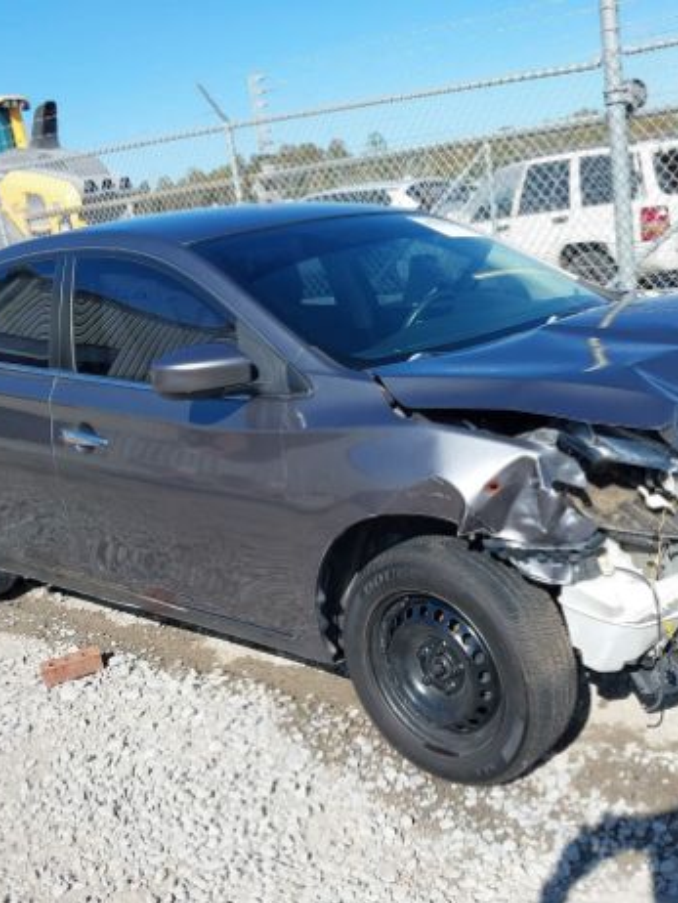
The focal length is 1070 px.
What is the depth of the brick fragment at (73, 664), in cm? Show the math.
Edge pixels: (40, 677), (105, 655)
True span: about 29.1 cm
Apparent span = sqrt((105 - 40)^2 + (677 - 655)^2) = 69 px
Distance = focal length * true span / apparent span = 1070 * 29.1 / 69 = 451.3 cm
